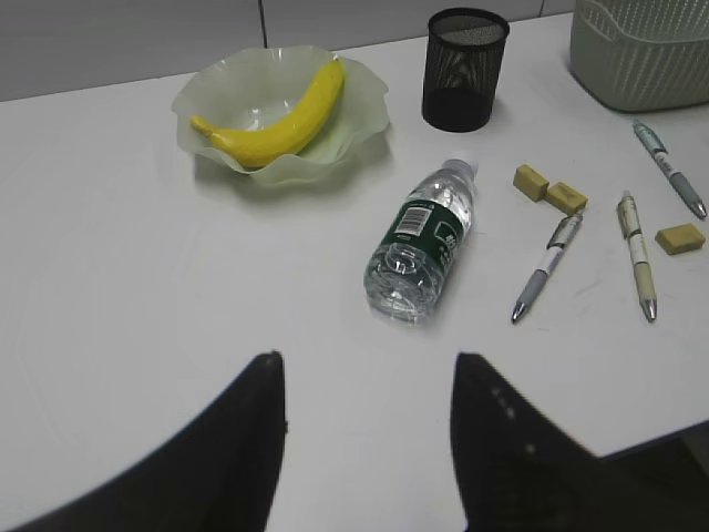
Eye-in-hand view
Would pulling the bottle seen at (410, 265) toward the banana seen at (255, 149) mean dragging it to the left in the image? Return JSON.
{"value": "yes"}
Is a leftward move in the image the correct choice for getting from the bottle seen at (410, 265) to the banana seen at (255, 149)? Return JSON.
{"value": "yes"}
